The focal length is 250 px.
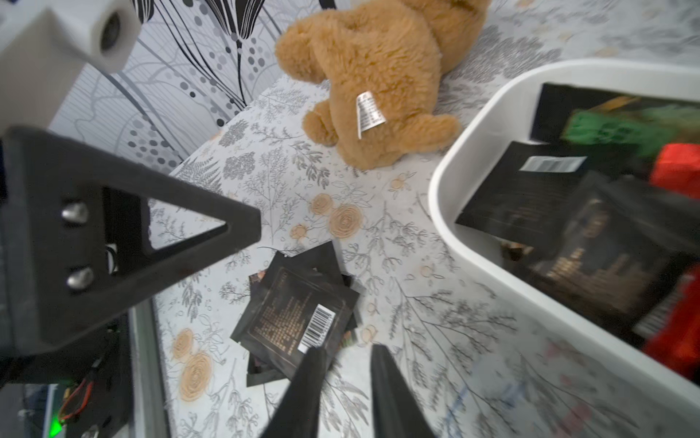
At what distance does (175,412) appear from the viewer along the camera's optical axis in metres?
0.226

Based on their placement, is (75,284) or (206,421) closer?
(75,284)

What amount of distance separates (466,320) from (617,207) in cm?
10.6

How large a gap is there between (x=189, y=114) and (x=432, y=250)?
1.719 ft

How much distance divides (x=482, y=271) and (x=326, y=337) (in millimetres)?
123

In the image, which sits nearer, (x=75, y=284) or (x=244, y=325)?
(x=75, y=284)

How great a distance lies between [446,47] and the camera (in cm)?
25.5

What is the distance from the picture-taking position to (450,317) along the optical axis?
183mm

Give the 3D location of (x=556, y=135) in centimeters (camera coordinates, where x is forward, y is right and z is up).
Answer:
(18.5, 15.9, 5.9)

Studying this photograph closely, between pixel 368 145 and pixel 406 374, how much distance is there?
0.173m

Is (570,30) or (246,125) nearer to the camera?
(570,30)

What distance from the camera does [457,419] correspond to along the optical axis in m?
0.155

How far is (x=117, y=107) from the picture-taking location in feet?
1.394

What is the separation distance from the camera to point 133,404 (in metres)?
0.244

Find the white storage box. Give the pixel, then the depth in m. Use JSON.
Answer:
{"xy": [454, 162], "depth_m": 0.175}

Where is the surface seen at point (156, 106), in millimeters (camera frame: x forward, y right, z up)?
(453, -351, 195)

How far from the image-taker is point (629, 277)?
0.128 meters

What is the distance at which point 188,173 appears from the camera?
16.90 inches
